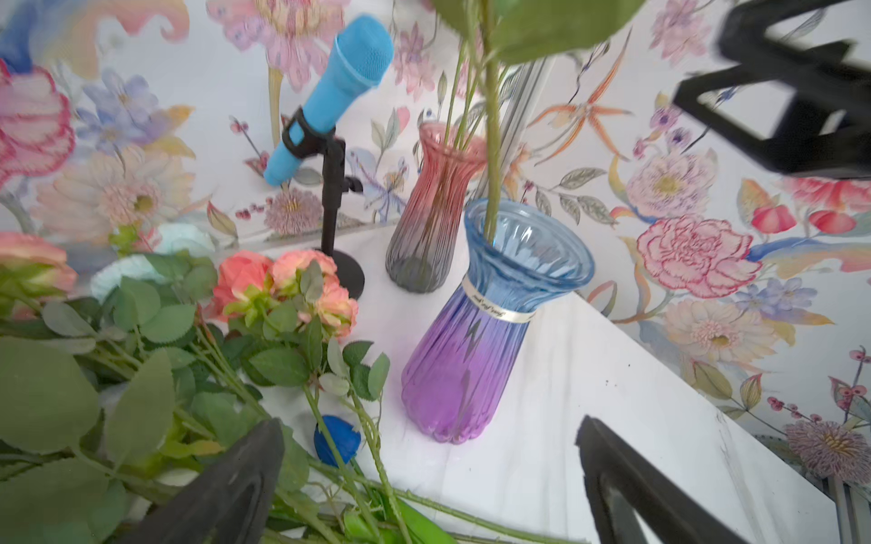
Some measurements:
Q: If grasping right here misses the blue microphone, should the retry be further to the left or right in the camera view?
A. right B. left
A: B
Q: If the screen darkens row by row starting at the top, which of the purple vase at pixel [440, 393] or the blue microphone goes dark first?
A. the blue microphone B. the purple vase
A: A
Q: If the blue microphone were slid right in the camera's view with the gripper held still, would the two get closer?
A. no B. yes
A: B
